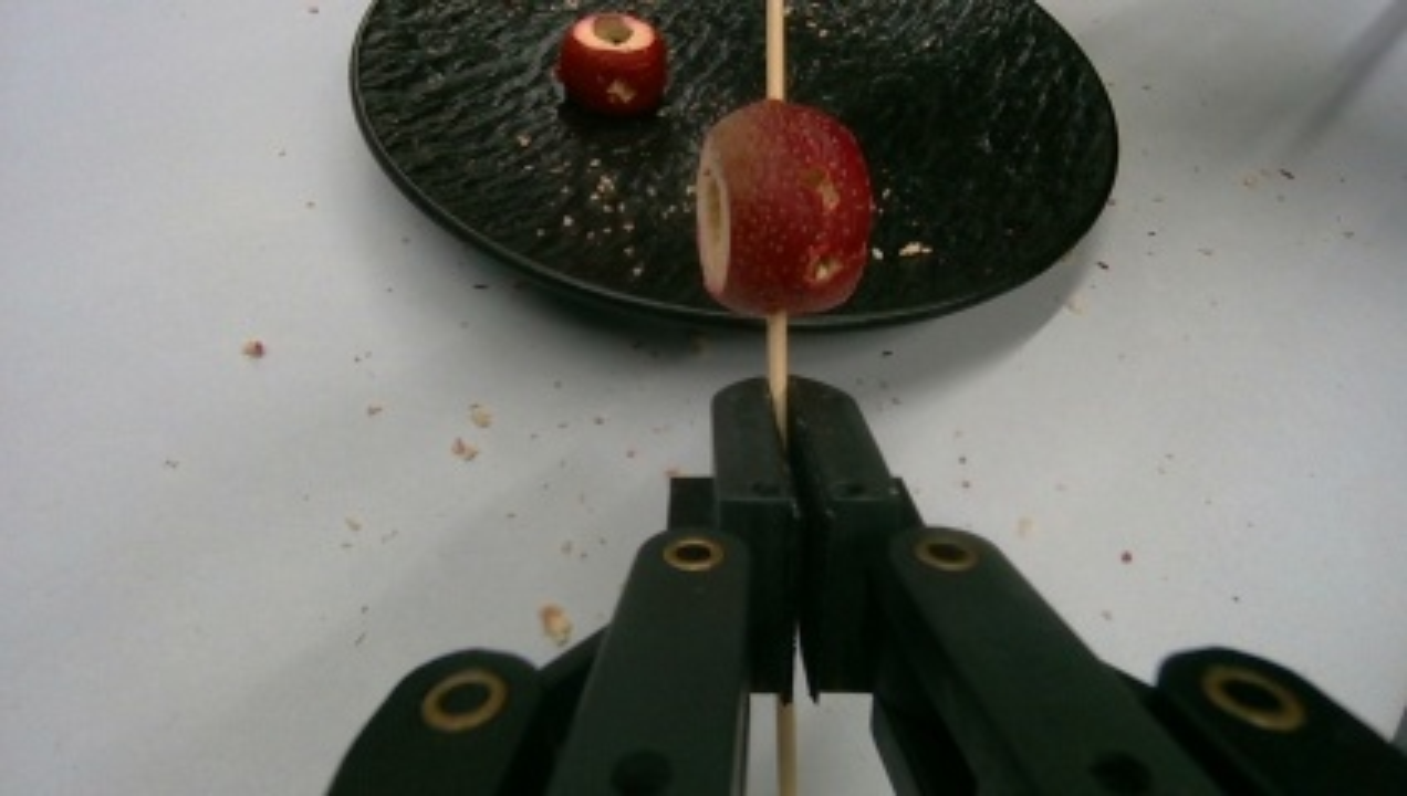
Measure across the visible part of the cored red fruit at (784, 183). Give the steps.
Physical size ≈ 2.4 cm
Opposite edges: (784, 104), (784, 310)
Apparent size = 310 − 104 = 206 px
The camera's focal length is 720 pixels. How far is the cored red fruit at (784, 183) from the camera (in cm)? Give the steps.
Depth = focal length × physical size ÷ apparent size = 720 × 2.4 ÷ 206 = 8.4 cm
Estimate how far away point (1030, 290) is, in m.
0.189
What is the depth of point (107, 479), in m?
0.138
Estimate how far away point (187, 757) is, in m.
0.113
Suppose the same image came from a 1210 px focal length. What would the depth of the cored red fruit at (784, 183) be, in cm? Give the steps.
Depth = focal length × physical size ÷ apparent size = 1210 × 2.4 ÷ 206 = 14.1 cm
